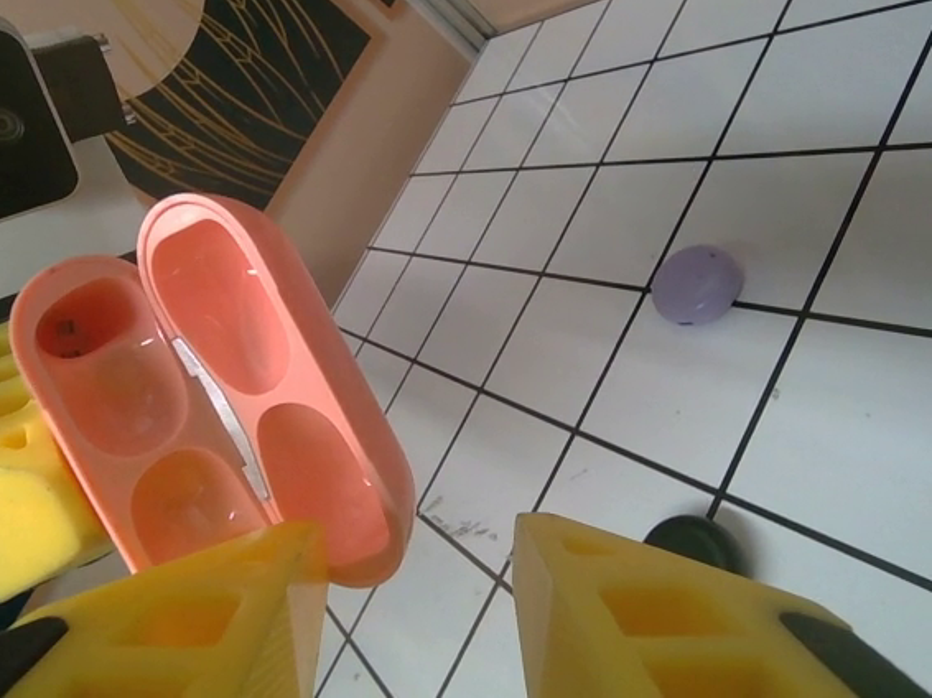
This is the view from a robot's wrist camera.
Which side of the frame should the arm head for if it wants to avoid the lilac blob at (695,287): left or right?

left

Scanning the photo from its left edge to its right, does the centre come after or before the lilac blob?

before

